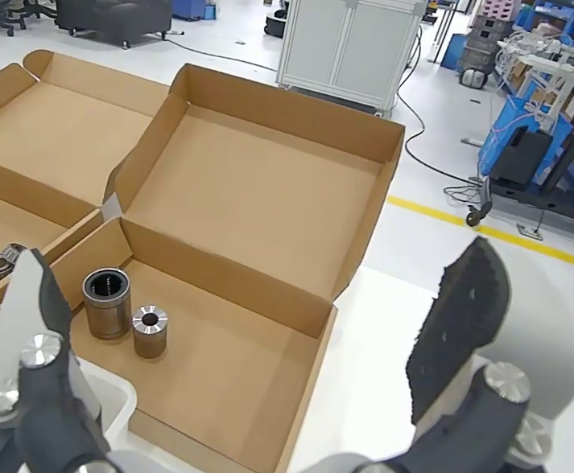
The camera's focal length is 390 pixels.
> What distance separates the surface at [124, 75] from the camera in feet?
2 ft.
> Tell which is farther away: the surface at [300, 363] or the surface at [505, 22].
The surface at [505, 22].
> Quick one: the surface at [126, 123] or the surface at [406, 55], which is farther out from the camera?
The surface at [406, 55].
